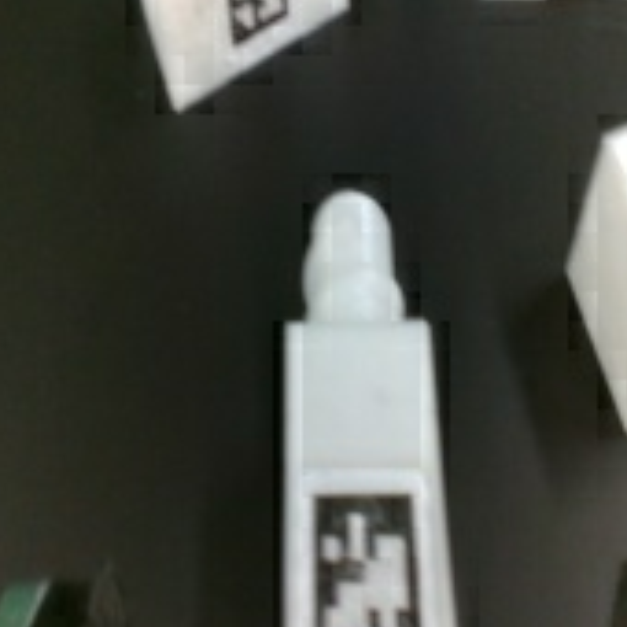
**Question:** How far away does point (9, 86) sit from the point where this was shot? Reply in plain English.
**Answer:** It's roughly 202 millimeters from the lens.

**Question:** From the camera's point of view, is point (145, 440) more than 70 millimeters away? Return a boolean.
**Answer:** True

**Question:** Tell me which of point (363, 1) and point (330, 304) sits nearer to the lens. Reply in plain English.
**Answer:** Point (330, 304) is in front.

